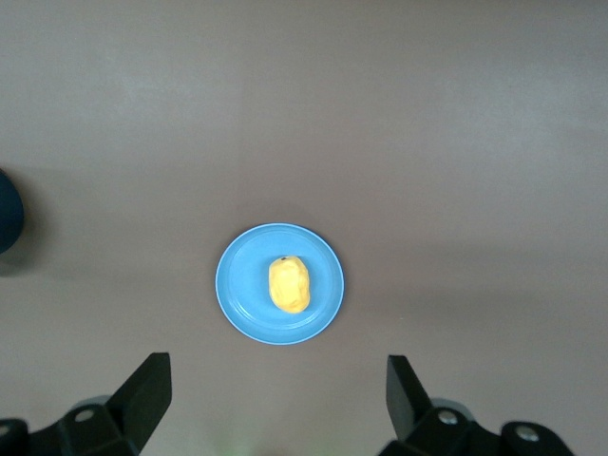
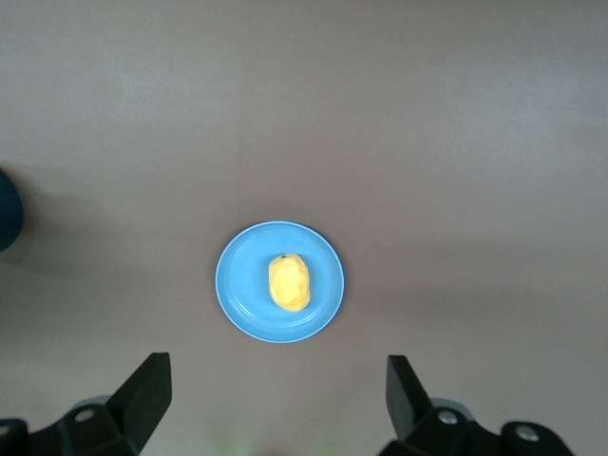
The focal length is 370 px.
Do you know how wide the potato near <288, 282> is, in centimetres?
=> About 5.9cm
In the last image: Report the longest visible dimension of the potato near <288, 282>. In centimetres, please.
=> About 8.7cm
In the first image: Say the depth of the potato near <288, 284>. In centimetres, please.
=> About 54.3cm
